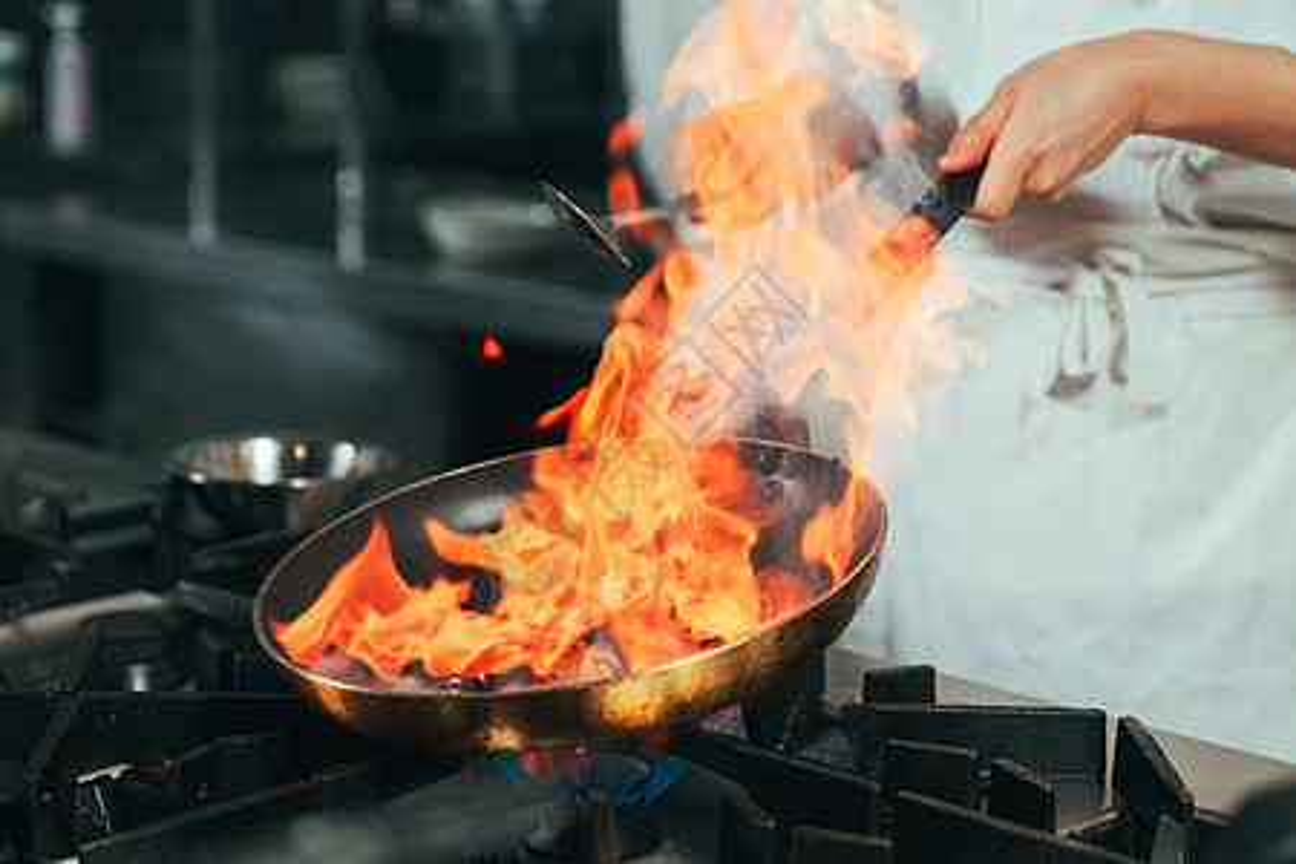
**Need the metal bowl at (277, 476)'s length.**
14cm

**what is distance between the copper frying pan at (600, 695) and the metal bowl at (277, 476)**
52cm

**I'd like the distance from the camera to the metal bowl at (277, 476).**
151cm

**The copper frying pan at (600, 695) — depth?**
105cm

